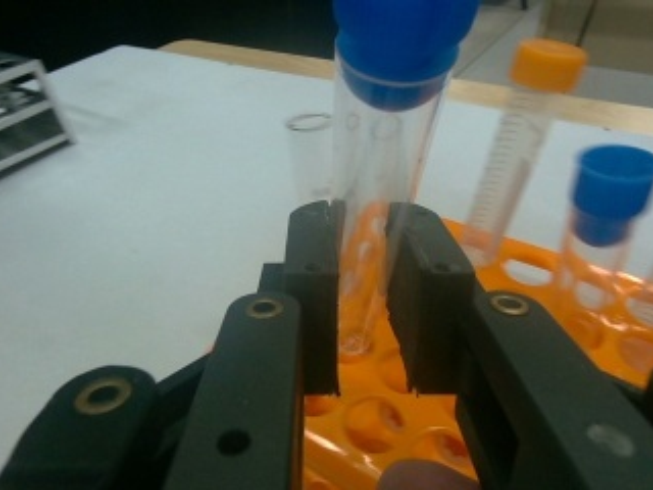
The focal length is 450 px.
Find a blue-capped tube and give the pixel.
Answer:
(384, 154)

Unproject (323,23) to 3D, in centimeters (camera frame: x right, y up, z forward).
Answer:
(-1.0, 74.1, 147.9)

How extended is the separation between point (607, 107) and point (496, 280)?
0.354 meters

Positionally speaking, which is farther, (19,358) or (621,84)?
(621,84)

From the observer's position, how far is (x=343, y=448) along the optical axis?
13.0cm

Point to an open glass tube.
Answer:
(307,158)

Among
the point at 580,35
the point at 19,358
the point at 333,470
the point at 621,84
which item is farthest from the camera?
the point at 621,84

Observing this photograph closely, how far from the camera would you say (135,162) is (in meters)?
0.366

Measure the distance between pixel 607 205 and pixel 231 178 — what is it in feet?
0.917

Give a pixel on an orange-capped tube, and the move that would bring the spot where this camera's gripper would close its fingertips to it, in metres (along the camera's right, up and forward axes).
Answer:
[525,143], offset (0.059, 0.041, 0.039)

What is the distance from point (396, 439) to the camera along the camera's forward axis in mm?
131

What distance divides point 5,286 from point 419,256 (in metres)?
0.281

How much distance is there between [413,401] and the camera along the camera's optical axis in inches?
5.50

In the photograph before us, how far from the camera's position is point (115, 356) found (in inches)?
8.71

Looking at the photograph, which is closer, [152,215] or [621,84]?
[152,215]

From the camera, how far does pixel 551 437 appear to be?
0.158ft

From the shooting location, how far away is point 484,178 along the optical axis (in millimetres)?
169

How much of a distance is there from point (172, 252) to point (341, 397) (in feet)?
0.576

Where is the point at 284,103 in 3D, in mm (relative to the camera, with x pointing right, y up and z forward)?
(-41, 138, 433)

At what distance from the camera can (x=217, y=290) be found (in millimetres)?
251
